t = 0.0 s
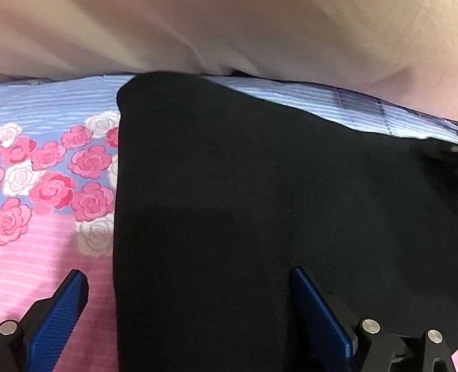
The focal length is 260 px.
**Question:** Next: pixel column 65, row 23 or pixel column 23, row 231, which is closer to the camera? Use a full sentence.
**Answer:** Depth-wise, of pixel column 65, row 23 and pixel column 23, row 231, the nearer is pixel column 23, row 231.

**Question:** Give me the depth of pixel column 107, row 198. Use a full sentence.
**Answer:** In camera coordinates, pixel column 107, row 198 has a depth of 6.1 in.

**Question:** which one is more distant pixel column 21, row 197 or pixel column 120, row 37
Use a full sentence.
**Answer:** Out of pixel column 21, row 197 and pixel column 120, row 37, the one further from the camera is pixel column 120, row 37.

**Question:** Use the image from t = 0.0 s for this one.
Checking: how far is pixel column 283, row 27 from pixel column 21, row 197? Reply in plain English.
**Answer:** Straight-line distance, pixel column 283, row 27 to pixel column 21, row 197: 9.9 in.

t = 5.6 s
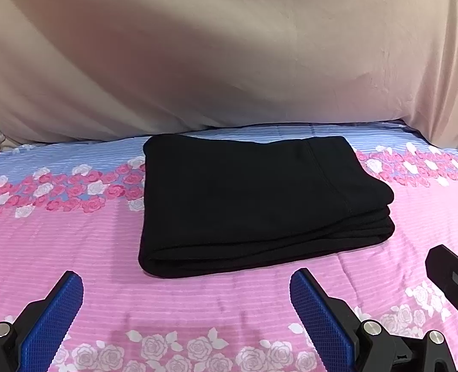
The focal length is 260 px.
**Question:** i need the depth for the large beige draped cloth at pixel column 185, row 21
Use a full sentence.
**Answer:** The camera sees the large beige draped cloth at pixel column 185, row 21 at a depth of 12.1 in.

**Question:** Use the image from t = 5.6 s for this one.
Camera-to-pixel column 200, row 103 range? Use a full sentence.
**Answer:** From where the picture was taken, pixel column 200, row 103 is about 17.1 in away.

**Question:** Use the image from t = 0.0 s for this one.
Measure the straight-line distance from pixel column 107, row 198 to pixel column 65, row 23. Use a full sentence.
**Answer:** A string stretched from pixel column 107, row 198 to pixel column 65, row 23 would measure 7.1 in.

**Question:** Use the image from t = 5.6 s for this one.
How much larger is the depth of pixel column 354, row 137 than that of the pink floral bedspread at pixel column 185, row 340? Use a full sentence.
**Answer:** Along the viewing axis, pixel column 354, row 137 lies beyond the pink floral bedspread at pixel column 185, row 340 by 11.9 in.

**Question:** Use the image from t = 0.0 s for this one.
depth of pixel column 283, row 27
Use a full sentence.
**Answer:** Relative to the camera, pixel column 283, row 27 sits at a depth of 8.0 in.

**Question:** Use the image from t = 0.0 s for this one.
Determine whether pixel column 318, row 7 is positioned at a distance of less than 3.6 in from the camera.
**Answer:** no

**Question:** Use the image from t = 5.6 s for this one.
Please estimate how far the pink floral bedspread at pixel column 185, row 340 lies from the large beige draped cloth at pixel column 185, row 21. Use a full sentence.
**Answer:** The Euclidean distance from the pink floral bedspread at pixel column 185, row 340 to the large beige draped cloth at pixel column 185, row 21 measures 14.8 in.

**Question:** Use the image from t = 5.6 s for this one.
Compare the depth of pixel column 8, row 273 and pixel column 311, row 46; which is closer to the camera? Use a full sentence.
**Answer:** In the depth comparison of pixel column 8, row 273 and pixel column 311, row 46, the closer one is pixel column 8, row 273.

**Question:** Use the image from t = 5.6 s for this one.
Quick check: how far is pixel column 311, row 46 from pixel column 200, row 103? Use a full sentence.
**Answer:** Taking depth into account, pixel column 311, row 46 and pixel column 200, row 103 are 8.3 in apart.

